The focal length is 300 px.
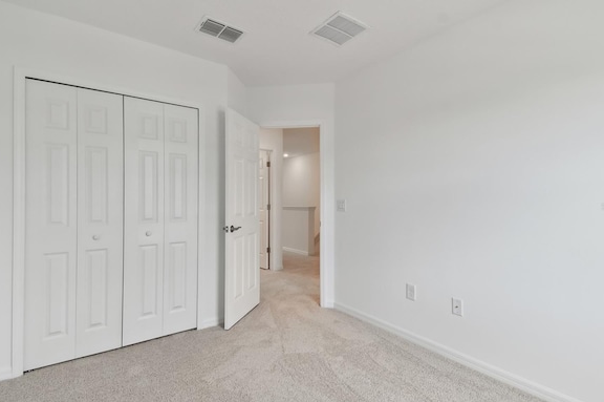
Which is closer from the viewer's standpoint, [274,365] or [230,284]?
[274,365]

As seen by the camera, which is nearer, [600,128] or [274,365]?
[600,128]

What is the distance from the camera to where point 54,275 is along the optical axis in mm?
2023

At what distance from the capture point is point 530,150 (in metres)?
1.75

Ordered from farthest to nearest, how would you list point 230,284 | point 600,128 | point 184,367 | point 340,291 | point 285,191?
1. point 285,191
2. point 340,291
3. point 230,284
4. point 184,367
5. point 600,128

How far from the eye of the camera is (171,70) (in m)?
2.52

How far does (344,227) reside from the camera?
3046 mm

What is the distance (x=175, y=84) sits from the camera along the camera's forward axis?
2.55 metres

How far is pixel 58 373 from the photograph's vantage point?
1.91 metres

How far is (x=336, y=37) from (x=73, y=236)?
2390 mm

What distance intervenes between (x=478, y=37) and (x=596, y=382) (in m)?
2.11

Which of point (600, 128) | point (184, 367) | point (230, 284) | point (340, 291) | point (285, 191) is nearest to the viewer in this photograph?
point (600, 128)

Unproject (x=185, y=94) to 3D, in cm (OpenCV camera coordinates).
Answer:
(-100, -90, 259)

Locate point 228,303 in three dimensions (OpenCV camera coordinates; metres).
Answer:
(-0.64, 0.89, 2.58)

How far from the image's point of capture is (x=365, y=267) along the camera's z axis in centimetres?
283

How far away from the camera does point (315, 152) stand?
693 cm

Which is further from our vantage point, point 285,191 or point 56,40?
point 285,191

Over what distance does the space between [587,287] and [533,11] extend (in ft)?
5.15

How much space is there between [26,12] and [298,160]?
5657 mm

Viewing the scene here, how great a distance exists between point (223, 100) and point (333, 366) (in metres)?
2.39

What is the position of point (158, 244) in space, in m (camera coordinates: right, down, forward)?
(-1.16, 0.35, 2.43)

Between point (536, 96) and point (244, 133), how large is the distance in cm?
224

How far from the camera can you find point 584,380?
1556mm
